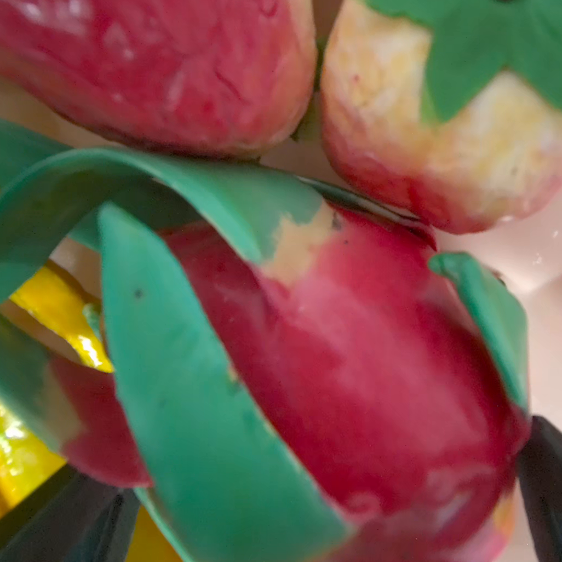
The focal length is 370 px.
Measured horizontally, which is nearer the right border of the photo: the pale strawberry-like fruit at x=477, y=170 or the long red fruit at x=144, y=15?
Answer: the pale strawberry-like fruit
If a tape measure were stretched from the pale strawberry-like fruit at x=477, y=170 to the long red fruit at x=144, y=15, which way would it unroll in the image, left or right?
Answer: left
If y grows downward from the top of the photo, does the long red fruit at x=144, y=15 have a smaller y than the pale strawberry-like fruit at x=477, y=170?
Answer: yes
